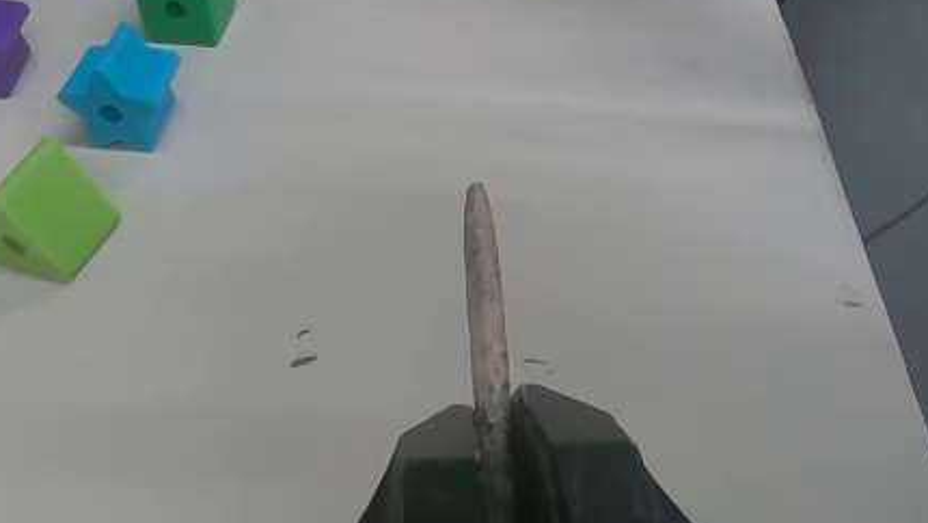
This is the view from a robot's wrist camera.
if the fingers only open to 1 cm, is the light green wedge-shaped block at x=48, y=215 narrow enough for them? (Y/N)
N
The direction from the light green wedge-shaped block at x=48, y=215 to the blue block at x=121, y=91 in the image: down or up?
up
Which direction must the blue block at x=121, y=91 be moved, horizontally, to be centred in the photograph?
right
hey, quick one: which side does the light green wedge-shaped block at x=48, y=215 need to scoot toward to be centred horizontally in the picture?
right
